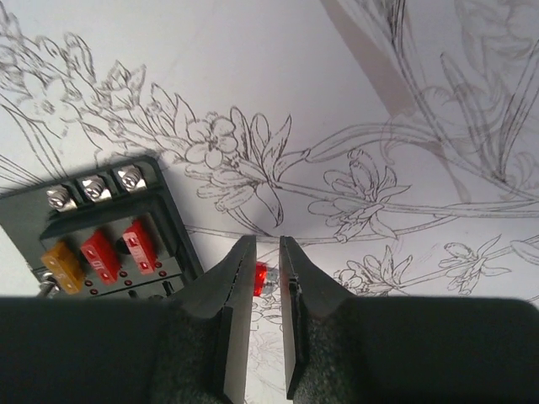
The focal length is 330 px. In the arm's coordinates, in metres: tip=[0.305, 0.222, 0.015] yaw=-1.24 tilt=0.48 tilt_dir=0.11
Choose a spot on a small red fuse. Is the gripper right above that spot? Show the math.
Small red fuse: pixel (99, 254)
Spot straight below the gripper: (258, 235)
Offset right in the picture ≈ -0.059 m
Offset up in the picture ≈ 0.012 m (as if seen from straight overhead; perspective puts the point's pixel below the landing spot)
Picture right, in the arm's axes = (cos(yaw), sin(yaw)) = (cos(-1.24), sin(-1.24)) = (0.325, -0.946)
Picture up, in the arm's axes = (-sin(yaw), cos(yaw)) = (0.946, 0.325)
Move = offset right · picture right + offset up · picture up = -0.059 · (0.325, -0.946) + 0.012 · (0.946, 0.325) = (-0.008, 0.060) m
Target = tip + move = (0.305, 0.222) + (-0.008, 0.060) = (0.297, 0.282) m
Distance to move = √((-0.008)² + 0.060²) = 0.061 m
Lined up (within 0.02 m)? 0.061 ≥ 0.02, so no
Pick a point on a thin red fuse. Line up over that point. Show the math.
Thin red fuse: pixel (137, 240)
Spot straight below the gripper: (258, 235)
Offset right in the picture ≈ -0.045 m
Offset up in the picture ≈ 0.016 m
Picture right, in the arm's axes = (cos(yaw), sin(yaw)) = (cos(-1.24), sin(-1.24)) = (0.325, -0.946)
Picture up, in the arm's axes = (-sin(yaw), cos(yaw)) = (0.946, 0.325)
Move = offset right · picture right + offset up · picture up = -0.045 · (0.325, -0.946) + 0.016 · (0.946, 0.325) = (0.001, 0.048) m
Target = tip + move = (0.305, 0.222) + (0.001, 0.048) = (0.306, 0.270) m
Distance to move = √(0.001² + 0.048²) = 0.048 m
Lined up to begin with (within 0.02 m)? 0.048 ≥ 0.02, so no
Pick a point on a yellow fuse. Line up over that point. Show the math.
Yellow fuse: pixel (61, 261)
Spot straight below the gripper: (258, 235)
Offset right in the picture ≈ -0.074 m
Offset up in the picture ≈ 0.010 m (as if seen from straight overhead; perspective puts the point's pixel below the landing spot)
Picture right, in the arm's axes = (cos(yaw), sin(yaw)) = (cos(-1.24), sin(-1.24)) = (0.325, -0.946)
Picture up, in the arm's axes = (-sin(yaw), cos(yaw)) = (0.946, 0.325)
Move = offset right · picture right + offset up · picture up = -0.074 · (0.325, -0.946) + 0.010 · (0.946, 0.325) = (-0.015, 0.073) m
Target = tip + move = (0.305, 0.222) + (-0.015, 0.073) = (0.290, 0.295) m
Distance to move = √((-0.015)² + 0.073²) = 0.075 m
Lined up to begin with (within 0.02 m)? 0.075 ≥ 0.02, so no
